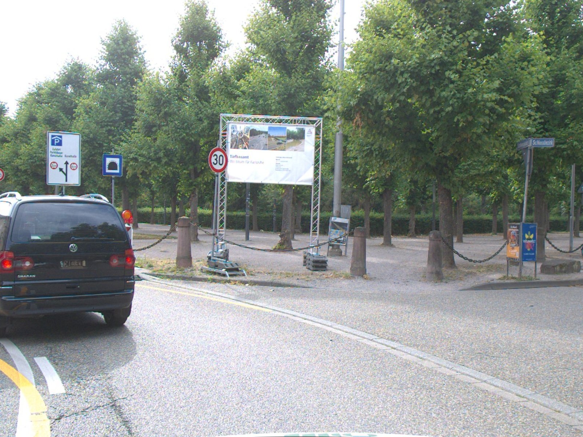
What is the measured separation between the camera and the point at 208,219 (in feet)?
203

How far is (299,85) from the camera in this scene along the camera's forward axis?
1986 centimetres

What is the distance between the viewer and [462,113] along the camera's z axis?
13.7 metres

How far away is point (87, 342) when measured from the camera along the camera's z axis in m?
7.15

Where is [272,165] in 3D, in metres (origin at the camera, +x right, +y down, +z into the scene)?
(-0.51, -1.35, 15.82)

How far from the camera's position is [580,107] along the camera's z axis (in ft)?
64.4

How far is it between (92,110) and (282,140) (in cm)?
1959

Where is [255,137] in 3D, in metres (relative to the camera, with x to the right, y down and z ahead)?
(-0.97, -2.06, 15.80)

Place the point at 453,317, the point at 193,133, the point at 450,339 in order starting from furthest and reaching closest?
the point at 193,133 > the point at 453,317 > the point at 450,339

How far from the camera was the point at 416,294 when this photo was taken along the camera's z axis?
1163 cm

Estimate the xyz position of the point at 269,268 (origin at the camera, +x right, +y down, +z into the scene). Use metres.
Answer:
(-0.59, 1.24, 15.46)

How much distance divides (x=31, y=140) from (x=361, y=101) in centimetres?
3274

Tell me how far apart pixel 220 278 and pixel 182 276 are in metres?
0.95

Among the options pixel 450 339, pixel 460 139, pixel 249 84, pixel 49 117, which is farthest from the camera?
pixel 49 117

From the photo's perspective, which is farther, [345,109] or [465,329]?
[345,109]

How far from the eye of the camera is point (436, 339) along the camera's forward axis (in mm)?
7301

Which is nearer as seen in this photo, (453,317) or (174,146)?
(453,317)

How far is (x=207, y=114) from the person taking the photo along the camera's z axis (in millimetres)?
24980

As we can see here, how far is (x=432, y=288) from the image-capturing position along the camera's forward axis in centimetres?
1281

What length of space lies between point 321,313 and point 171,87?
63.3 ft

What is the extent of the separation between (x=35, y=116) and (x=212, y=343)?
39424 mm

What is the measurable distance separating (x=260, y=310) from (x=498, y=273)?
8529mm

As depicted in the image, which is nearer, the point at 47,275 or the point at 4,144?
the point at 47,275
